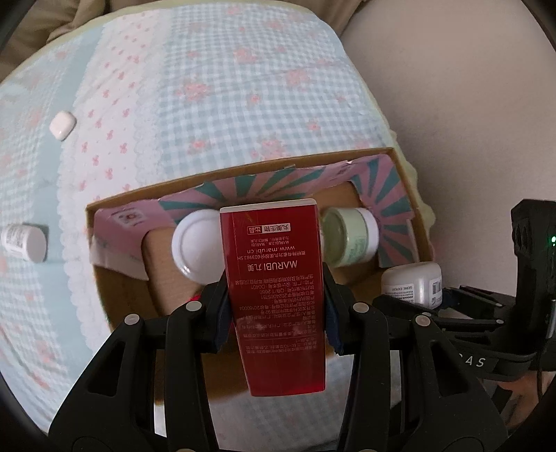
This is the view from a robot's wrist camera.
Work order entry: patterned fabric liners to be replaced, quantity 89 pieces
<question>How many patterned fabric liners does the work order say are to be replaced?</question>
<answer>The work order says 89 pieces are to be replaced.</answer>
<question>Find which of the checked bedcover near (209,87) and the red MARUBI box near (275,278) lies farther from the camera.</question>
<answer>the checked bedcover</answer>
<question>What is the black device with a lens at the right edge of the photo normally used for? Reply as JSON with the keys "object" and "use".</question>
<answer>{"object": "camera", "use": "capturing images"}</answer>
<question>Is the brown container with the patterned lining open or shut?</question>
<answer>Open</answer>
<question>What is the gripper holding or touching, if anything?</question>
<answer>The gripper is holding a red box with white printing on it.</answer>
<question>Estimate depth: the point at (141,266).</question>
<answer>0.187m</answer>
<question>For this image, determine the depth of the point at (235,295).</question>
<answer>0.087m</answer>
